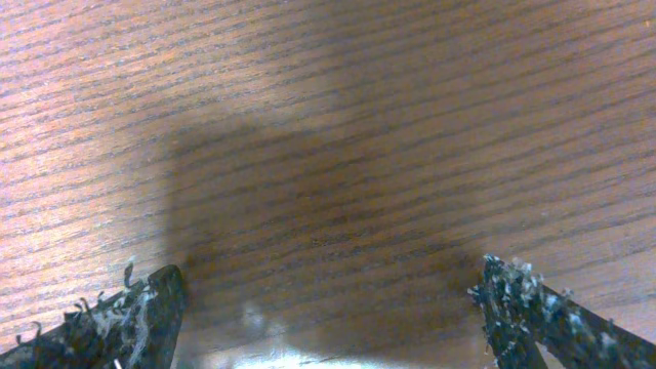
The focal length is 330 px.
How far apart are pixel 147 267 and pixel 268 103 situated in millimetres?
60

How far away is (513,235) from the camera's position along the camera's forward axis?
9.5cm

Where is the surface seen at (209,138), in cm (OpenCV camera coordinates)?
(-3.4, -1.3, 9.6)

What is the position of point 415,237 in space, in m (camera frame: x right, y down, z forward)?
(0.026, 0.016, 0.096)

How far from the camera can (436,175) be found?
3.76 inches

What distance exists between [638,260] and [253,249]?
111mm

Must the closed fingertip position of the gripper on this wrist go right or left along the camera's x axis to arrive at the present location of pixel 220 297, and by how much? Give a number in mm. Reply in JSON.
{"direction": "left", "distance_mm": 30}

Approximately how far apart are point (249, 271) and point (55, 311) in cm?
6.0

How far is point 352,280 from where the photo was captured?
0.10 m

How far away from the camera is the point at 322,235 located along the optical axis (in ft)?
0.32

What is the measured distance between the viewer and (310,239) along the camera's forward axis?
0.317 feet

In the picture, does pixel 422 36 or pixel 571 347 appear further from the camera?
pixel 422 36

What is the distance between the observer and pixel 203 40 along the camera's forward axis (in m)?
0.10

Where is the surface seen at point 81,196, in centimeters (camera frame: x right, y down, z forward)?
(-7.2, 0.4, 9.7)

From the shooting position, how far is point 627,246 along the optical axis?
0.311 feet

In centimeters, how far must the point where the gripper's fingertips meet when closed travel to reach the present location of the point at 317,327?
0.8

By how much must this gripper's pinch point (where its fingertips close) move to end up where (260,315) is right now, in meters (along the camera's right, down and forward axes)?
(-0.019, 0.004, 0.002)

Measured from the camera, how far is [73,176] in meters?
0.10

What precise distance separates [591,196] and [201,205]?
11.3cm

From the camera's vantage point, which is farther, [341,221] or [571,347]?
[341,221]

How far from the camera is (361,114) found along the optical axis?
0.314ft

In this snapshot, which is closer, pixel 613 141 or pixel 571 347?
pixel 571 347

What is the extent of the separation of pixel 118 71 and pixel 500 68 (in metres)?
0.11
